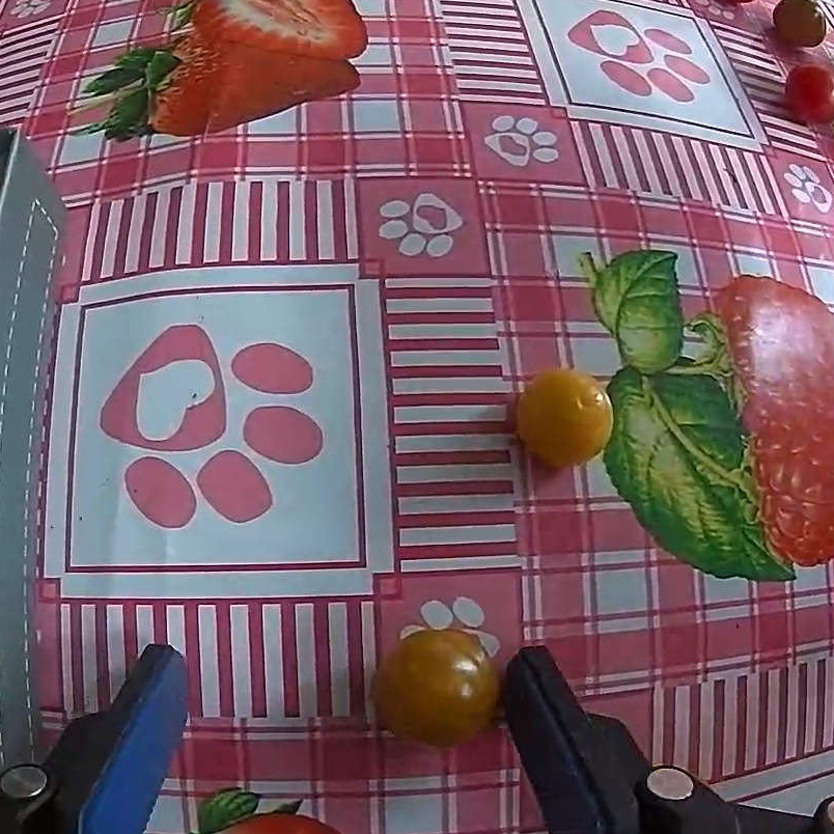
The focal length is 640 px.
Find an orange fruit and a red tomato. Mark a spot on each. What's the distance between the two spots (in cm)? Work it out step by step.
Orange fruit: at (564, 416), depth ≈ 11.6 cm
Red tomato: at (812, 88), depth ≈ 13.4 cm
Difference in the image plane ≈ 16.0 cm
Depth difference = 13.4 - 11.6 = 1.8 cm
Distance = √(difference in the image plane² + depth difference²) = √(16.0² + 1.8²) = 16.1 cm
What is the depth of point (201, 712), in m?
0.121
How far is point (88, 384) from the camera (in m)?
0.133
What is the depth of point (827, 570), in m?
0.123
